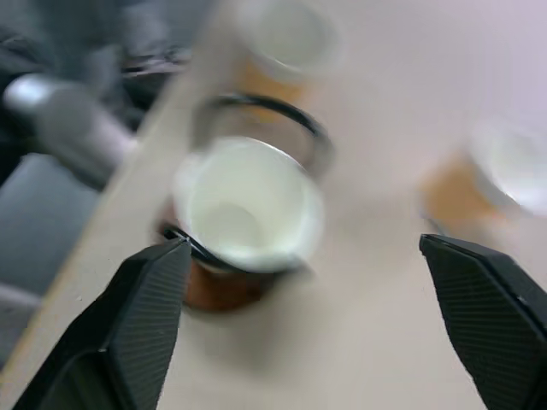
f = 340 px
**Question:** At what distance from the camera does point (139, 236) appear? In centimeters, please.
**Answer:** 25.5 cm

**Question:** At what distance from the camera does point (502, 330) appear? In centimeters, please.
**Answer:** 6.8 cm

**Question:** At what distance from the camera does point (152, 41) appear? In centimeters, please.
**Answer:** 97.6 cm

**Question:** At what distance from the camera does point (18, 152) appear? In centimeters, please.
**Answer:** 37.5 cm

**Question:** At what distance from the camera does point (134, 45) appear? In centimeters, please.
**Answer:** 94.7 cm

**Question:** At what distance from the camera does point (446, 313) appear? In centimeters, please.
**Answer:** 9.1 cm

